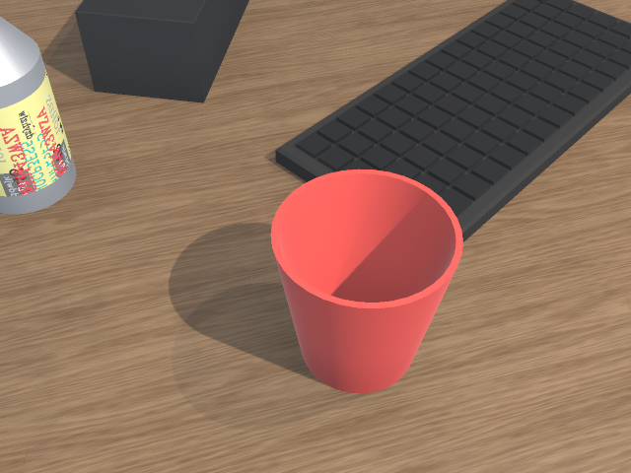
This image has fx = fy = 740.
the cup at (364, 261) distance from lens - 15.0 inches
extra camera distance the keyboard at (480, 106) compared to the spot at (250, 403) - 5.4 inches
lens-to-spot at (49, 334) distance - 15.2 inches
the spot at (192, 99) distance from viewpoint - 20.6 inches
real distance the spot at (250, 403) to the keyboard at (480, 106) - 10.2 inches
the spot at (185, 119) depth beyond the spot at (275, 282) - 3.9 inches
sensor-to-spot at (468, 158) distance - 18.1 inches
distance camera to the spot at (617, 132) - 19.9 inches
